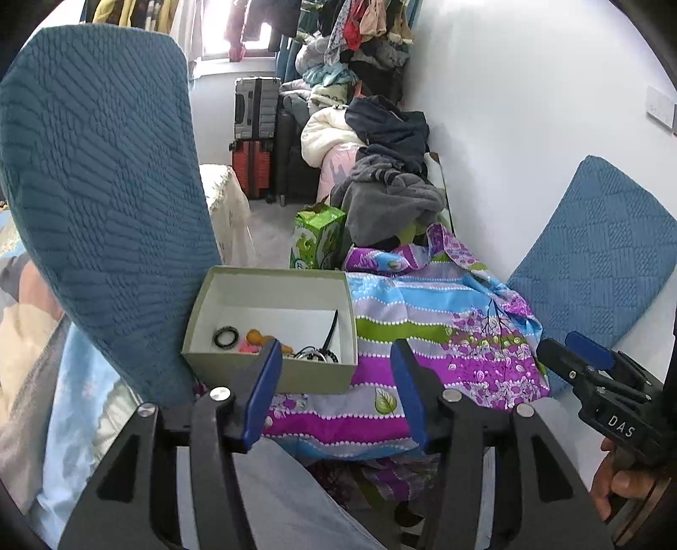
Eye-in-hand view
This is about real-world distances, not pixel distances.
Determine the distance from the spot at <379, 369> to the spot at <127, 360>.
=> Roughly 37.9 centimeters
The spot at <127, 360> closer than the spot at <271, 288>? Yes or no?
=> Yes
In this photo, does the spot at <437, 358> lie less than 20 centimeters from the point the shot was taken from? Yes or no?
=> No
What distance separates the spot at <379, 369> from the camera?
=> Roughly 42.8 centimeters
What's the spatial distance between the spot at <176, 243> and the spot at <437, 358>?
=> Roughly 49.9 centimeters
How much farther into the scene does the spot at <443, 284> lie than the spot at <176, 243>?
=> Roughly 31.1 centimeters
